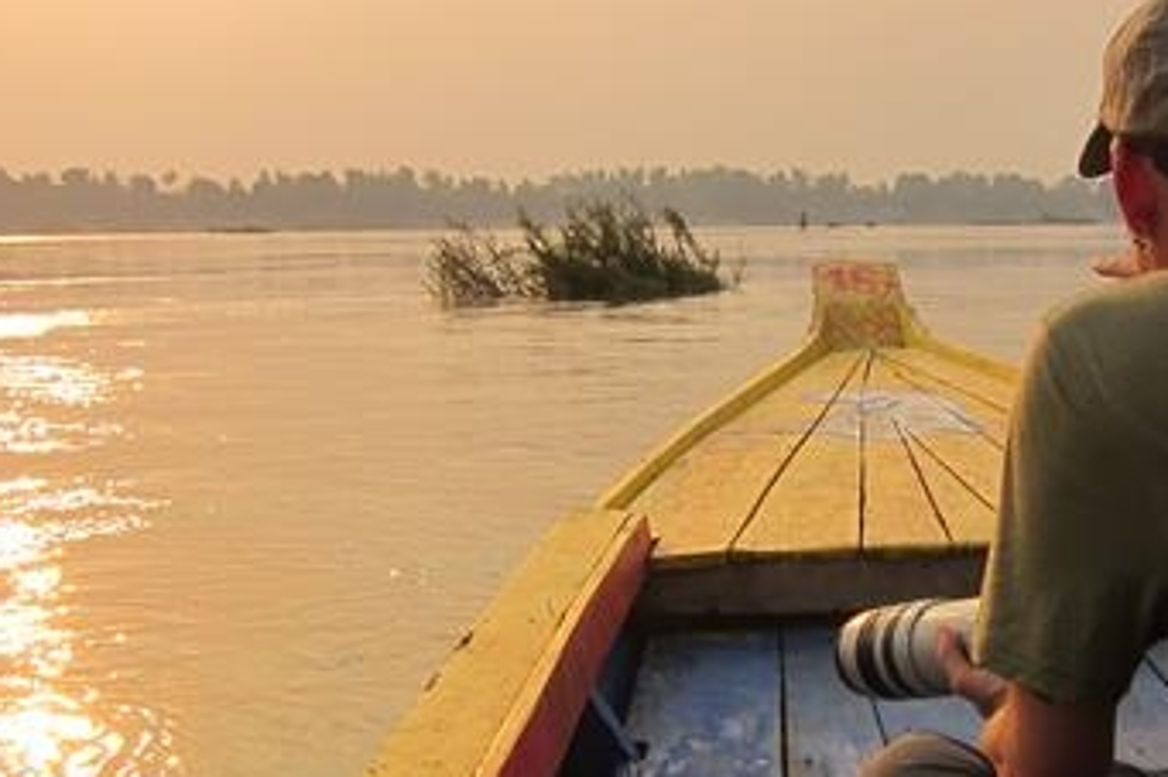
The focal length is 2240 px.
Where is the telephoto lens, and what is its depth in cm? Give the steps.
Position in the image: (902, 648)
Endpoints: (837, 672), (974, 614)
Span in the image = sqrt((974 - 837)**2 + (672 - 614)**2) = 149 px
Real span ~ 13.5 cm
Depth = focal length * real span / span in the image = 2240 * 13.5 / 149 = 203.0 cm
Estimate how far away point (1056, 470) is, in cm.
166.6
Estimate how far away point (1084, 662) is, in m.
1.695
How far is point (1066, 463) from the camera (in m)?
1.660
